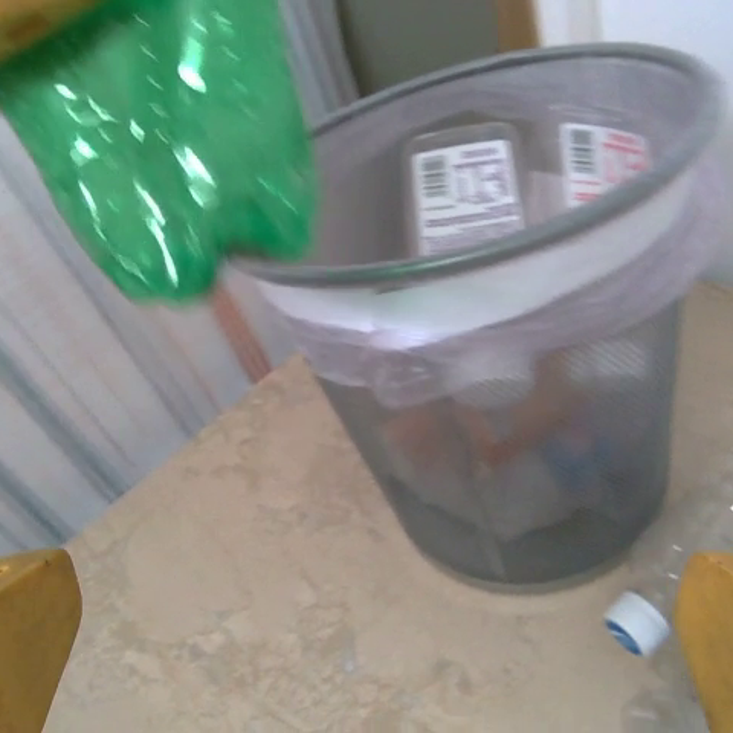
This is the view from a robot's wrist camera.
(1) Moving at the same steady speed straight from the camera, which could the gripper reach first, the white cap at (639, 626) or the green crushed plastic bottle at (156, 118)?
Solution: The green crushed plastic bottle.
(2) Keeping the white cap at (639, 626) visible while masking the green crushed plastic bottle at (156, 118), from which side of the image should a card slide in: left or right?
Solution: Left.
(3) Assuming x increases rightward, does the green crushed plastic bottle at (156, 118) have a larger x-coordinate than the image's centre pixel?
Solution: No.
